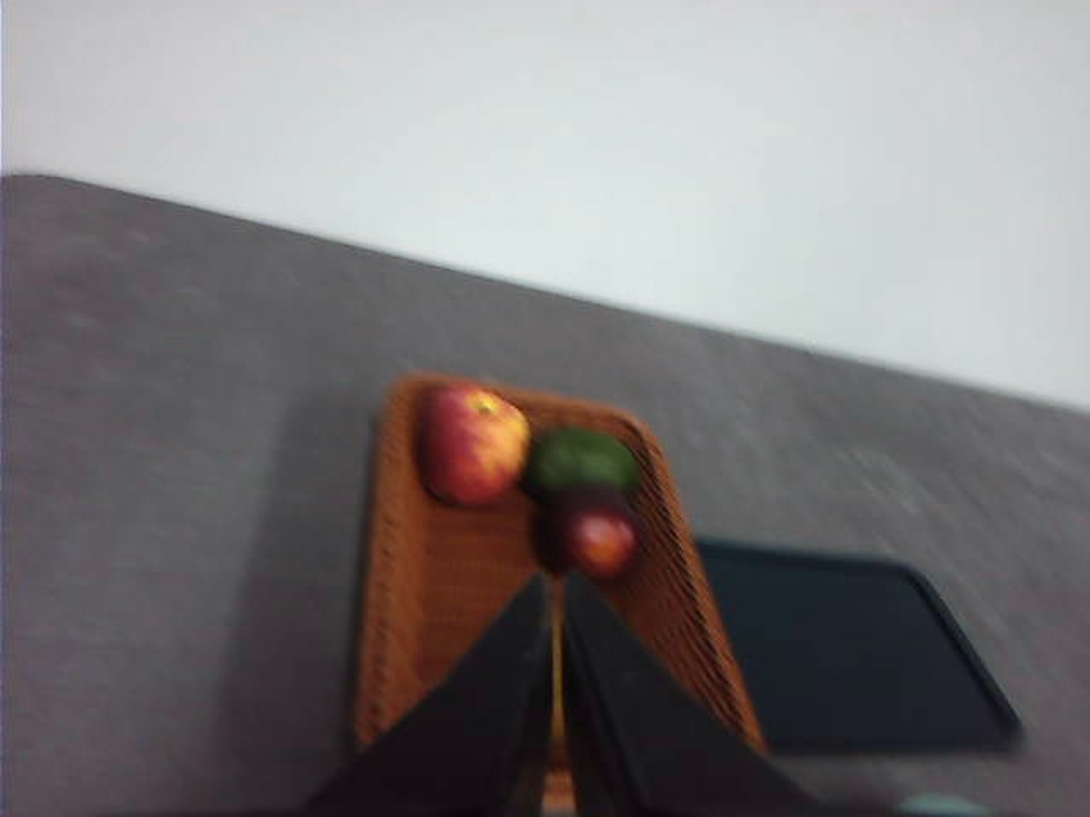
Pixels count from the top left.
How far does the camera sit from the basket @ (448, 565)? A rough figure will do.
around 18in
How long is the green fruit @ (569, 458) in actual size? A rough figure will do.
around 3in
